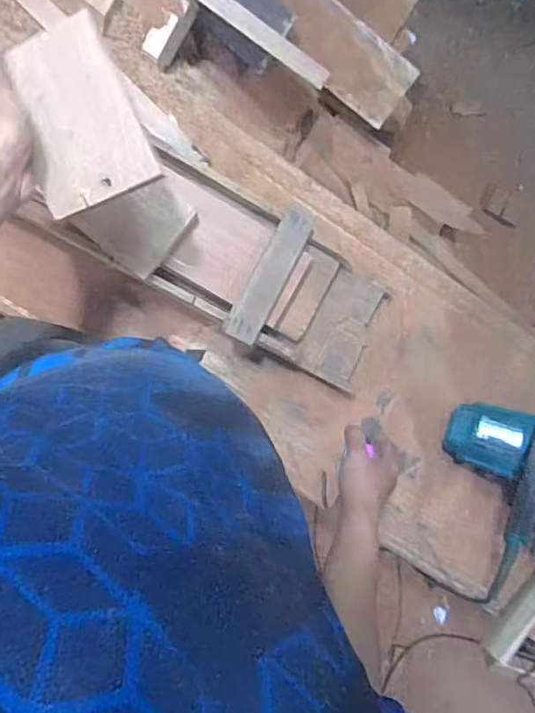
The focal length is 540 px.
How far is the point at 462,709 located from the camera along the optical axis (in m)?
1.689

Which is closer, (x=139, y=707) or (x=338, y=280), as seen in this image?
(x=139, y=707)

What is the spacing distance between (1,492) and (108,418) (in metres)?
0.114

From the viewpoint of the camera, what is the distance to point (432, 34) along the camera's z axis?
5.632 ft

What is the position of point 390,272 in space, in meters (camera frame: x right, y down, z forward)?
(0.190, -0.129, 0.846)

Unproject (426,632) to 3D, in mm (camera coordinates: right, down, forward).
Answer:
(476, 826, 1620)

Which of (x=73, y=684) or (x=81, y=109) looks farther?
(x=81, y=109)

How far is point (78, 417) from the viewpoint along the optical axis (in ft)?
1.057

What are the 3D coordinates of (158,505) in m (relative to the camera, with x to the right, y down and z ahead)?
(-0.055, 0.076, 0.274)

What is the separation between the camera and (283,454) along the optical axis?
83.2 cm

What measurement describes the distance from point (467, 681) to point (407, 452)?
1.257 m

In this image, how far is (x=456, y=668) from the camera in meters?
1.660

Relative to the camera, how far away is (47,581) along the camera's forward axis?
0.196 metres

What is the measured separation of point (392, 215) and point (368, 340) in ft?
1.246

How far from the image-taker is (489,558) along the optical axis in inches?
34.45

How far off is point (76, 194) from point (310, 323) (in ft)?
1.224

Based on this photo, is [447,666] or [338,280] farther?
[447,666]

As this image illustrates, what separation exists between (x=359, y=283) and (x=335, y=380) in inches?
5.79

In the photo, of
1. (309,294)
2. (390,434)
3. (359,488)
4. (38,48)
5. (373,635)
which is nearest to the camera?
(38,48)

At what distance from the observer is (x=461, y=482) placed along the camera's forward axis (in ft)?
2.872

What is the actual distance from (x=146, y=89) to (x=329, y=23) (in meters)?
0.344

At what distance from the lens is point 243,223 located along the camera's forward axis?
71.6 cm

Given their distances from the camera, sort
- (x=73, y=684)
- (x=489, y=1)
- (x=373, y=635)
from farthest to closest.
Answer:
1. (x=489, y=1)
2. (x=373, y=635)
3. (x=73, y=684)
